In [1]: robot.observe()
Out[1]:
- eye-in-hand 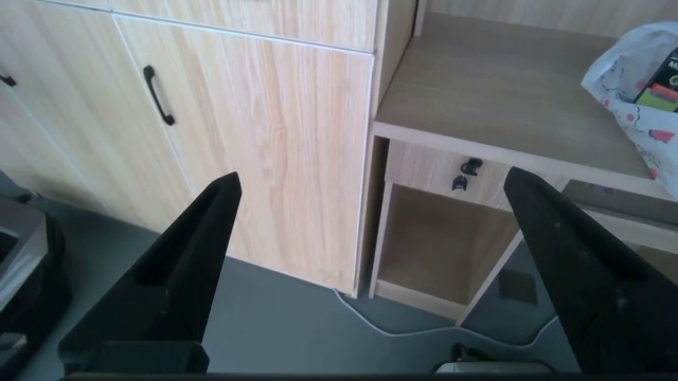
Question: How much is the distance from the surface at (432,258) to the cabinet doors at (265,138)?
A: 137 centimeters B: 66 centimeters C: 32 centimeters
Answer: B

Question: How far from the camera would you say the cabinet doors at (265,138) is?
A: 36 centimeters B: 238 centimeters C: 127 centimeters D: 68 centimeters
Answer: D

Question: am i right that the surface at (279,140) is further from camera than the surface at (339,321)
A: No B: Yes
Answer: A

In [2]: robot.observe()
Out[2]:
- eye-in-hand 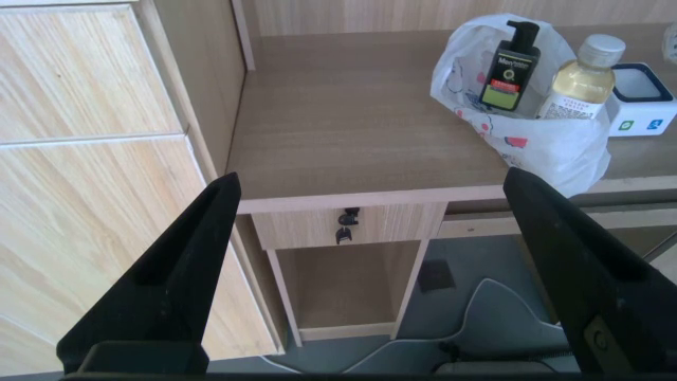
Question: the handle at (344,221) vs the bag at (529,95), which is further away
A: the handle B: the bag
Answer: B

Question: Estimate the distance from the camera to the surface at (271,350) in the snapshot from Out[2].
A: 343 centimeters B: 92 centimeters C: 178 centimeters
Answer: B

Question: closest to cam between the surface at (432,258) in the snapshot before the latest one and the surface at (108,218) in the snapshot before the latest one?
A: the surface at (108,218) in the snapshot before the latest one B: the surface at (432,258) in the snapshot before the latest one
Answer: B

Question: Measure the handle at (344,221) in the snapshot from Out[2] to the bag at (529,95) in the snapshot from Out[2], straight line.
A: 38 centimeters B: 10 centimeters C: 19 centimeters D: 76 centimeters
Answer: A

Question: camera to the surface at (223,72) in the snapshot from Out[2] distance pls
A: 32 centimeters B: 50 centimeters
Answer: B

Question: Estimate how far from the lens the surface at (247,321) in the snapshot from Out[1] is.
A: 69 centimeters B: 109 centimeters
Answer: B

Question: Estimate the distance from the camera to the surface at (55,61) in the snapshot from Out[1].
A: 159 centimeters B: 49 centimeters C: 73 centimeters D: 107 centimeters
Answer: C

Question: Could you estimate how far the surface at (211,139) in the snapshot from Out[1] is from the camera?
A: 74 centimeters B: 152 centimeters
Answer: A

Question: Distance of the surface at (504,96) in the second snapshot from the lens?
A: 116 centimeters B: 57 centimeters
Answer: B

